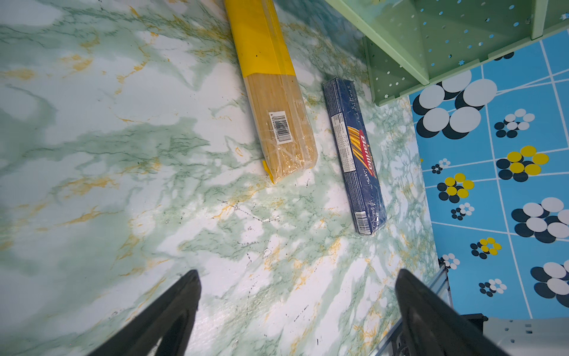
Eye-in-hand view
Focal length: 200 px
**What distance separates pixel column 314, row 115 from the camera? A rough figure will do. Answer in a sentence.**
The distance from the camera to pixel column 314, row 115 comes out to 0.35 m.

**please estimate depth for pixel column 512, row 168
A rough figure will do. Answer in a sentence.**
In this image, the depth of pixel column 512, row 168 is roughly 0.56 m.

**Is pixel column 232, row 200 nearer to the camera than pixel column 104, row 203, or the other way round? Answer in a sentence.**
Of pixel column 104, row 203 and pixel column 232, row 200, the lower depth value goes to pixel column 104, row 203.

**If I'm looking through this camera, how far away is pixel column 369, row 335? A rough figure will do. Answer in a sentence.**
Relative to the camera, pixel column 369, row 335 sits at a depth of 0.35 m.

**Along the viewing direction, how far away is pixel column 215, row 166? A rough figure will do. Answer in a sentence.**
From the viewpoint of this photo, pixel column 215, row 166 is 0.22 m away.

